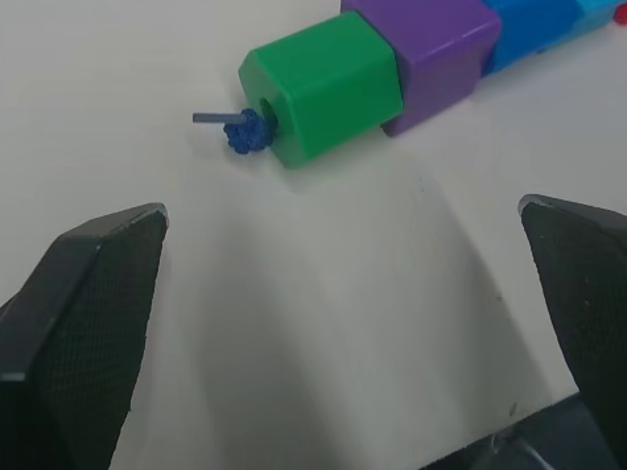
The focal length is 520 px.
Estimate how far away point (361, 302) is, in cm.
12.0
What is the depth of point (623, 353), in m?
0.070
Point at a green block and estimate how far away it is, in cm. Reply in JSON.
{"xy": [320, 90], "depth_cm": 12.0}
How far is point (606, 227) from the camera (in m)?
0.075
